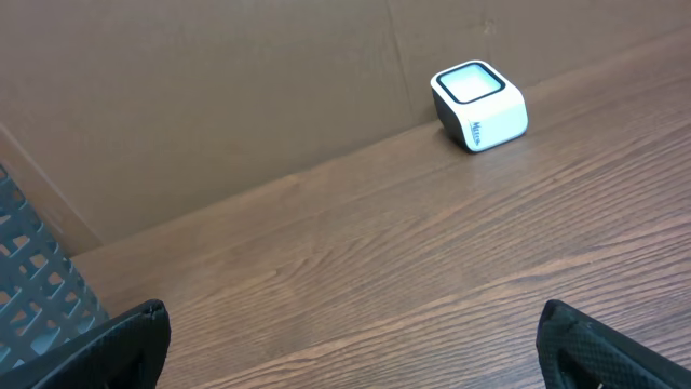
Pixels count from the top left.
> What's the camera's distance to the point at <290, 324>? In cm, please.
Roughly 32.6 cm
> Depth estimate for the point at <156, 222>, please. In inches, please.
Roughly 26.1 in
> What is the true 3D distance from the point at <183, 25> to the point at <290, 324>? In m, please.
Roughly 0.458 m
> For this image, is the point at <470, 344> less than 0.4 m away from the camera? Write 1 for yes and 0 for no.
1
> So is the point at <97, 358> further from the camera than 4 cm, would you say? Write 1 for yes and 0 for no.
1
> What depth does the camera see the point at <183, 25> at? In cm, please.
Roughly 51.4 cm
